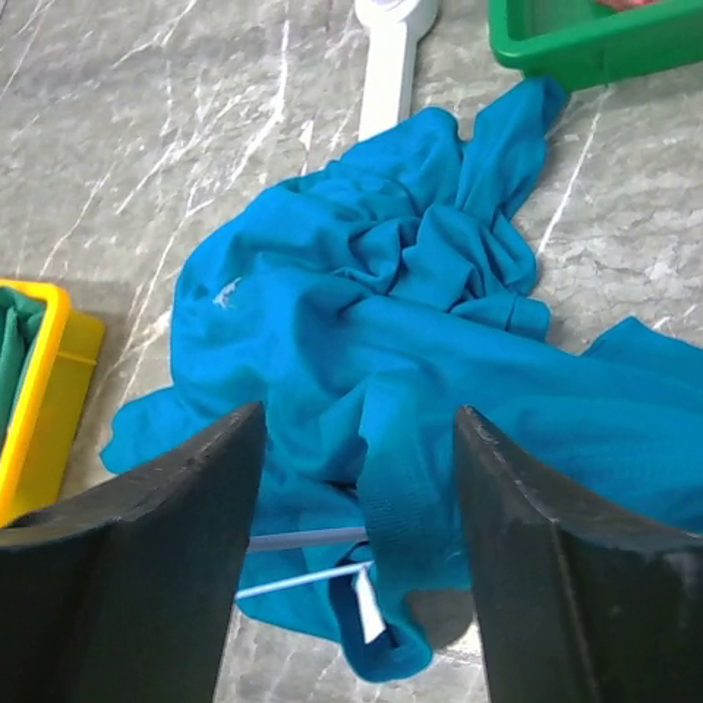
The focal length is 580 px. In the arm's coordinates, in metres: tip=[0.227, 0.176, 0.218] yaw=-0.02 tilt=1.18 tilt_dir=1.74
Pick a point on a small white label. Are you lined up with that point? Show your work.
Small white label: pixel (372, 623)
Where the gripper would land, going straight down: (518, 468)
Error right in the image ≈ -0.074 m
Error up in the image ≈ -0.083 m
Image right, in the arm's axes = (cos(yaw), sin(yaw)) = (cos(-0.02), sin(-0.02)) = (1.000, -0.020)
Image up, in the arm's axes = (-sin(yaw), cos(yaw)) = (0.020, 1.000)
Move = error right × image right + error up × image up = -0.074 × (1.000, -0.020) + (-0.083) × (0.020, 1.000) = (-0.076, -0.082) m
Goal = tip + move = (0.227, 0.176) + (-0.076, -0.082) = (0.151, 0.094) m
Distance to move = √((-0.076)² + (-0.082)²) = 0.112 m
Lined up (within 0.02 m)? 0.112 ≥ 0.02, so no
